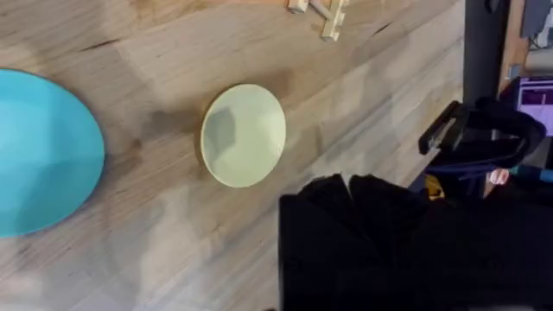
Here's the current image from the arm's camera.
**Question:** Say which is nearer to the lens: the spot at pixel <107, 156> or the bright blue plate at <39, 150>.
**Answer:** The nearer one is the bright blue plate at <39, 150>.

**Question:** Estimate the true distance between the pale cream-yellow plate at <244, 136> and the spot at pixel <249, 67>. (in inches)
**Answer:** I'd say 3 in.

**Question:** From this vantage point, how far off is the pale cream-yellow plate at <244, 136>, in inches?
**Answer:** I'd say 14 in.

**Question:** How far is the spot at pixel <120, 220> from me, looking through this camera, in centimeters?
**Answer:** 28 cm.

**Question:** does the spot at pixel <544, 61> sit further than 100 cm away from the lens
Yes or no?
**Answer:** Yes.

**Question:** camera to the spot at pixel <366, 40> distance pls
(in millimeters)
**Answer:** About 470 mm from the camera.

